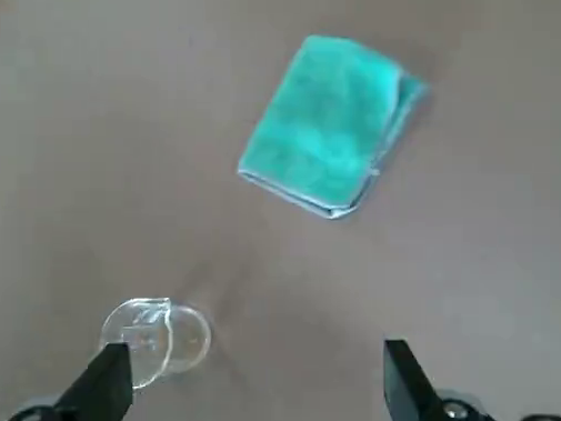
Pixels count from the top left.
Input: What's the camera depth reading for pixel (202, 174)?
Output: 40.4 centimeters.
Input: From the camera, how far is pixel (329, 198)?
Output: 35.9 centimeters.
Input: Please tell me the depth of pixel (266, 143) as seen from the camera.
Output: 38.2 centimeters.
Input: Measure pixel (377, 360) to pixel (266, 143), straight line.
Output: 20.0 centimeters.
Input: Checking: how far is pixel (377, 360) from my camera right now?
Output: 32.8 centimeters.
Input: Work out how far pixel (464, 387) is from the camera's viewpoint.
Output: 30.8 centimeters.
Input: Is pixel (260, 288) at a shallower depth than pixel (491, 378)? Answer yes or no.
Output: No.
